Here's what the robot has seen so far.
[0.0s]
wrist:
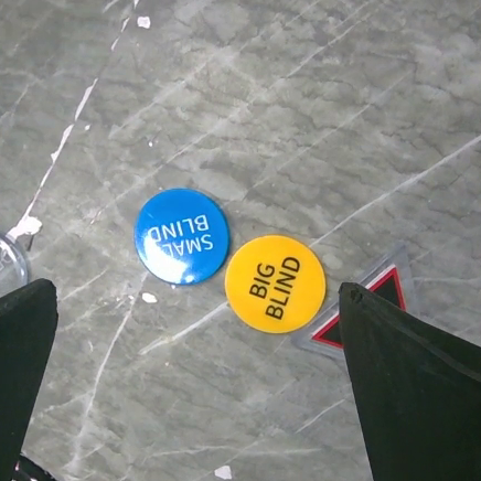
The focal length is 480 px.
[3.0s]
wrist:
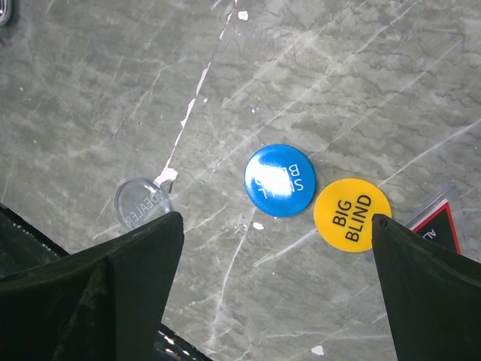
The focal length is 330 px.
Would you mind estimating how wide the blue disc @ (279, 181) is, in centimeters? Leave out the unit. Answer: 5.0
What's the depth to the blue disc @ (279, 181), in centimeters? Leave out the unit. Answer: 22.0
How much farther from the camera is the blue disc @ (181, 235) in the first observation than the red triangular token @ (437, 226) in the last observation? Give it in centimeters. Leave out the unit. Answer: 5.1
